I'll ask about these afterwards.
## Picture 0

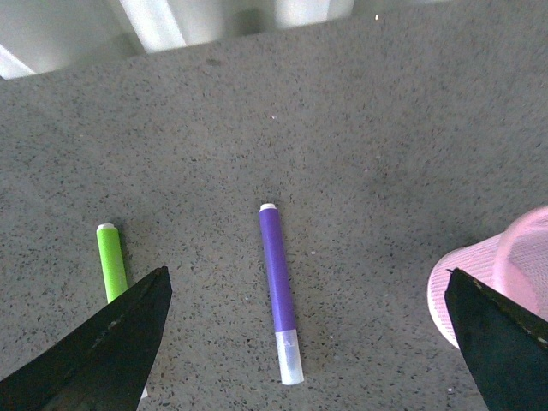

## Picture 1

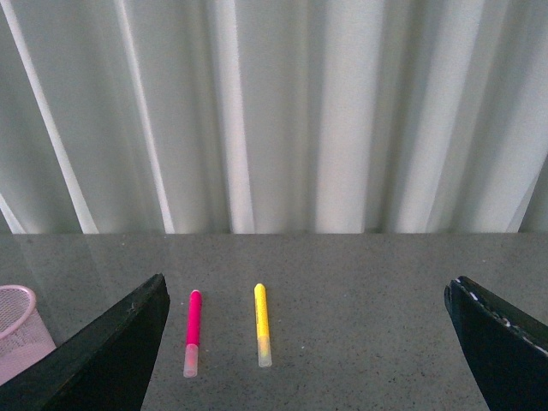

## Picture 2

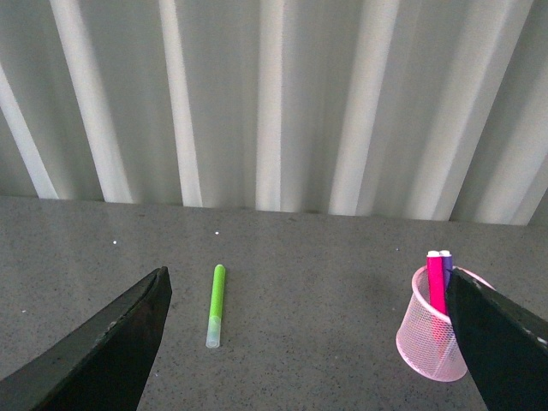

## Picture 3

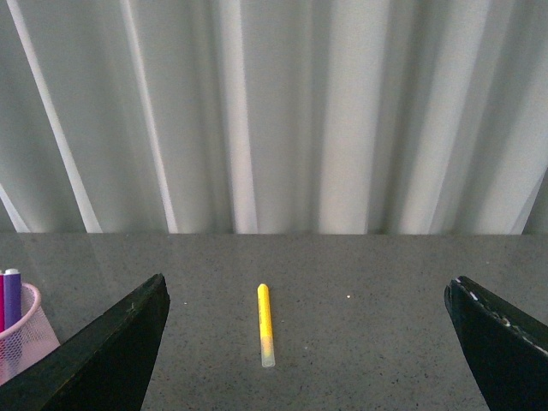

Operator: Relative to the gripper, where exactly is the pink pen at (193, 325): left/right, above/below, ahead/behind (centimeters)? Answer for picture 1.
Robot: 11.5 to the left, 28.2 down and 23.0 forward
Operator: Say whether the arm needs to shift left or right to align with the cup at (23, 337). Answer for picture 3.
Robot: left
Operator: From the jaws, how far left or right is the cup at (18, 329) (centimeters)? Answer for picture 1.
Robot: 26.4 to the left
